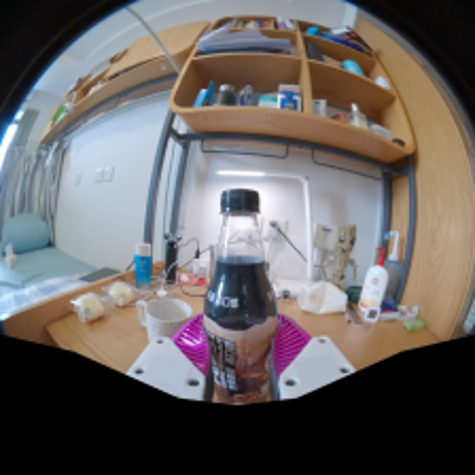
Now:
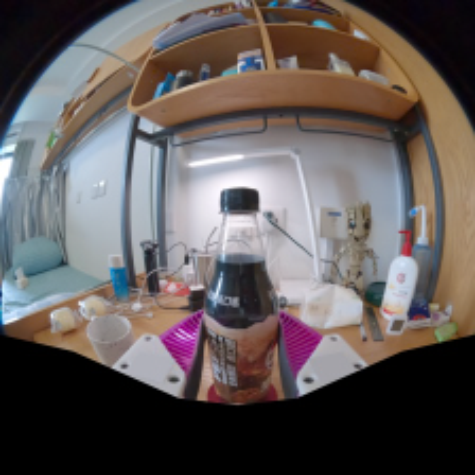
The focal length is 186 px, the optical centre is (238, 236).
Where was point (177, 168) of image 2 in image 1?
[195, 169]
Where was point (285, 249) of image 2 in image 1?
[283, 253]
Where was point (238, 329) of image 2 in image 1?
moved
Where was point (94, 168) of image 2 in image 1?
[101, 152]
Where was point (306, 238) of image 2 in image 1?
[303, 246]
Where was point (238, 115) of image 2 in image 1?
[266, 139]
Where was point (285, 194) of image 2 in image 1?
[289, 209]
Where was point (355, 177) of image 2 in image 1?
[345, 202]
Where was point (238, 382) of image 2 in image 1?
moved
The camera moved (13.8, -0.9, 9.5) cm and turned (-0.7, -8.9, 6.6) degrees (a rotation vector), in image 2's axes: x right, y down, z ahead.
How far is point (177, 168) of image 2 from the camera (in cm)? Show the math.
Same point in image 1: (195, 169)
Lens distortion: too large to triangulate
Depth ≈ 63.9 cm
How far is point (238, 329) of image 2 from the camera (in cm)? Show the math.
Same point in image 1: it moved, so can't triangulate
Depth ≈ 10.3 cm
